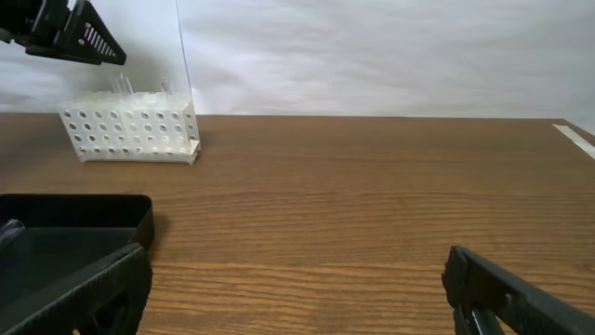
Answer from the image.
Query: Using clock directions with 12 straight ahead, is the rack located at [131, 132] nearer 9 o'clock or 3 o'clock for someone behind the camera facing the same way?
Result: 9 o'clock
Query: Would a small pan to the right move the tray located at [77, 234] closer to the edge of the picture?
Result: yes
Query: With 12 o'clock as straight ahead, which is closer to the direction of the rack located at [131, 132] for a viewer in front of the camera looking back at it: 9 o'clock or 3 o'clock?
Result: 3 o'clock
